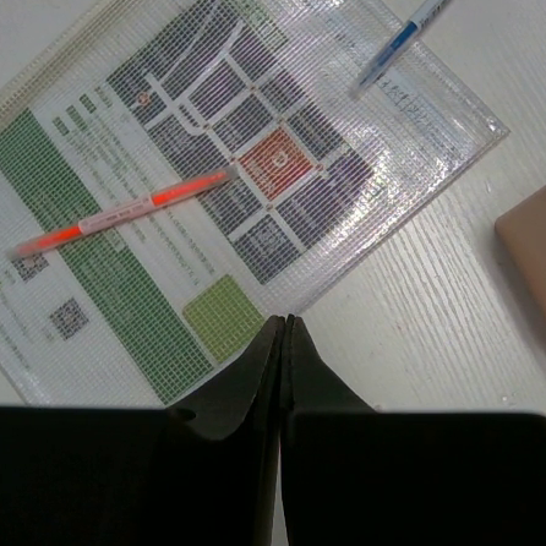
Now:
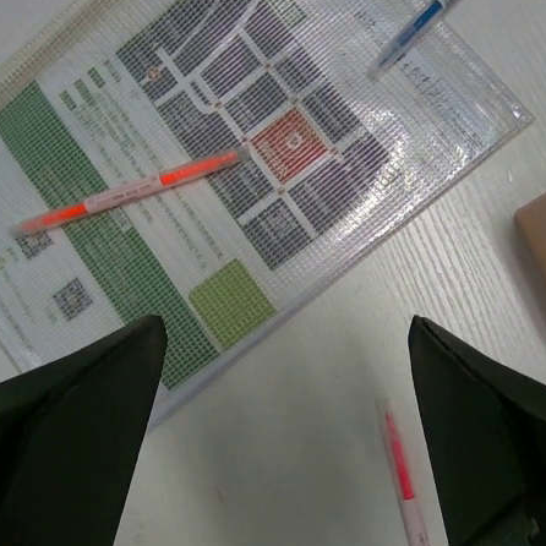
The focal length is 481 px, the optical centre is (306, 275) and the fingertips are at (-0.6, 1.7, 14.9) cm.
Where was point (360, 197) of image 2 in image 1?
[345, 211]
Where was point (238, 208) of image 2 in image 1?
[228, 225]
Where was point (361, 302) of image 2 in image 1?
[350, 313]
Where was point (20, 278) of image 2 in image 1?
[17, 300]
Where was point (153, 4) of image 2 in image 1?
[141, 32]
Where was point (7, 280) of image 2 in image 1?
[5, 302]
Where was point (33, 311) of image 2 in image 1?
[31, 332]
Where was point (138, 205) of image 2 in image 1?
[131, 225]
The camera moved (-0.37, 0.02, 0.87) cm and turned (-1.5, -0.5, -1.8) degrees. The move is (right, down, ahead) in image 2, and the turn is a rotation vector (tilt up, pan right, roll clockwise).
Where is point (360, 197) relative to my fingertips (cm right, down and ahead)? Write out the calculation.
Match in image 1: (345, 211)
Lens distortion: small
Corrected for the turn = (345, 211) rotated by (1.5, 0.5, 1.8) degrees = (352, 199)
Parallax in x = 352 - 360 = -8 px, too small to triangulate
Depth ≈ 27.0 cm
Right of the camera = (x - centre x) · depth / focal length = (360 - 306) · 27.0 / 481 = 3.0 cm
Down from the camera = (y - centre y) · depth / focal length = (197 - 275) · 27.0 / 481 = -4.4 cm
From the fingertips = (right, down, depth) - fingertips = (3.0, -4.4, 27.0) - (-0.6, 1.7, 14.9) = (3.6, -6.1, 12.1) cm
Between the fingers? no
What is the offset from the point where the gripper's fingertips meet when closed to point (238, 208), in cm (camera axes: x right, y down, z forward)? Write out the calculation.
Match in image 1: (228, 225)
Lens distortion: small
Corrected for the turn = (228, 225) rotated by (1.5, 0.5, 1.8) degrees = (234, 210)
Parallax in x = 234 - 238 = -4 px, too small to triangulate
Depth ≈ 27.8 cm
Right of the camera = (x - centre x) · depth / focal length = (238 - 306) · 27.8 / 481 = -3.9 cm
Down from the camera = (y - centre y) · depth / focal length = (208 - 275) · 27.8 / 481 = -3.9 cm
From the fingertips = (right, down, depth) - fingertips = (-3.9, -3.9, 27.8) - (-0.6, 1.7, 14.9) = (-3.3, -5.6, 12.9) cm
Between the fingers? no
